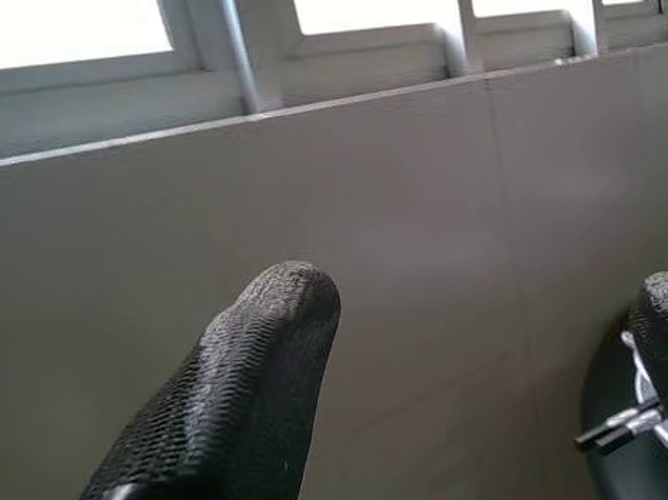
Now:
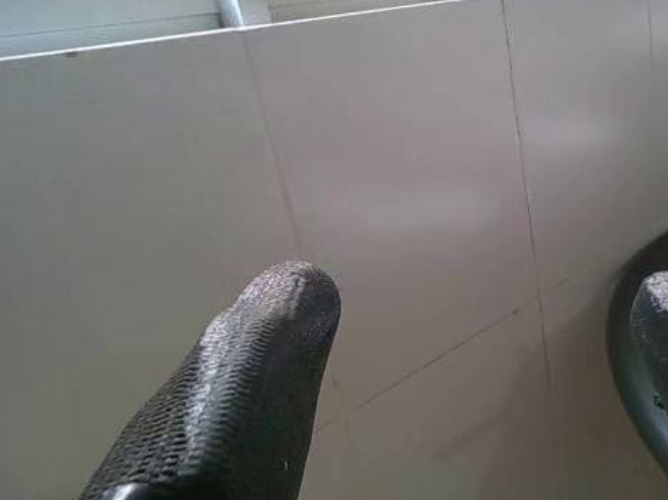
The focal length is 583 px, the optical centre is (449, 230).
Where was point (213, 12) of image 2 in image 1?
[239, 99]
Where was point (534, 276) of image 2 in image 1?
[522, 325]
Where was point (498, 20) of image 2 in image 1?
[484, 97]
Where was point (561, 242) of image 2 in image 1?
[550, 294]
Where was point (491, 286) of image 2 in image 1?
[479, 334]
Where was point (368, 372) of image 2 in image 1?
[359, 408]
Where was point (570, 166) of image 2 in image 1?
[558, 224]
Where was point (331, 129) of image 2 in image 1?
[327, 198]
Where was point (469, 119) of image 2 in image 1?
[456, 185]
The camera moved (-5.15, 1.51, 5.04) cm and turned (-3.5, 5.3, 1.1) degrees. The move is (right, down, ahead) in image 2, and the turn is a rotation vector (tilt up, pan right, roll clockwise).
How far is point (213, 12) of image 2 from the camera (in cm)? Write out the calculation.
In image 1: (239, 99)
Lens distortion: small
With the camera's turn undone = (239, 99) rotated by (3.5, -5.3, -1.1) degrees = (169, 60)
Disparity in y = 60 - 12 = 48 px
Pixels from centre = 60 - 230 = -170 px
Depth = (focal length * move down - pixels from centre * move ahead) / disparity = (583 * 1.51 - (-170) * 5.04) / 48 = (880.33 - (-856.8)) / 48 = 1737.13 / 48 = 36.2 cm
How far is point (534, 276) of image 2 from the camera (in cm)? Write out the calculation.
In image 1: (522, 325)
Lens distortion: small
With the camera's turn undone = (522, 325) rotated by (3.5, -5.3, -1.1) degrees = (469, 287)
Disparity in x = 469 - 534 = -65 px
Pixels from centre = 469 - 449 = 20 px
Depth = (focal length * move right - pixels from centre * move ahead) / disparity = (583 * (-5.15) - 20 * 5.04) / (-65) = (-3002.45 - 100.8) / (-65) = -3103.25 / (-65) = 47.7 cm
